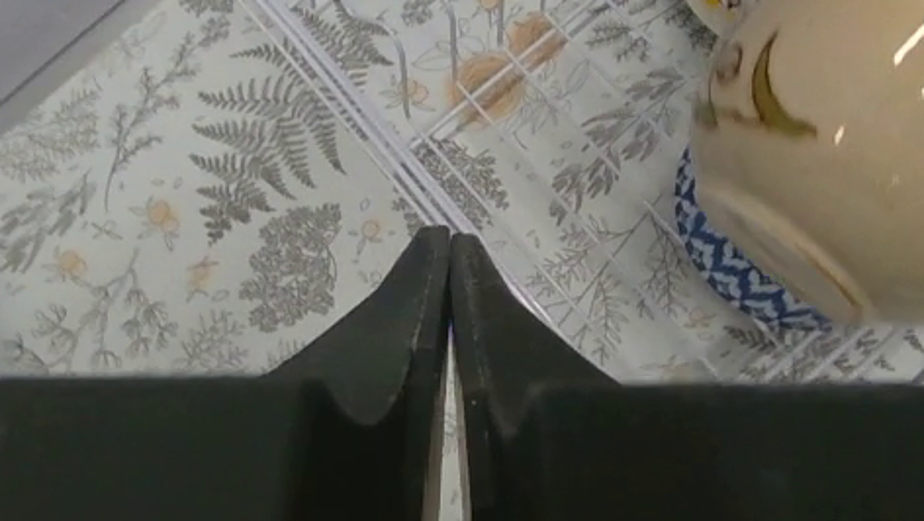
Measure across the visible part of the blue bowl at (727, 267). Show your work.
Physical size ~ 8.0 cm
Opposite edges: (675, 189), (791, 329)
Size in the image = sqrt((791 - 675)**2 + (329 - 189)**2) = 182 px
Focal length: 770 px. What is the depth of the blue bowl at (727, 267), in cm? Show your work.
Distance = focal length * physical size / size in the image = 770 * 8.0 / 182 = 33.8 cm
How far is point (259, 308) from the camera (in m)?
0.405
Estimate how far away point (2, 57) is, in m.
0.460
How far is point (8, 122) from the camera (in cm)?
46.8
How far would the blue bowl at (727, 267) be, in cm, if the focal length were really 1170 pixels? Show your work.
Distance = focal length * physical size / size in the image = 1170 * 8.0 / 182 = 51.4 cm
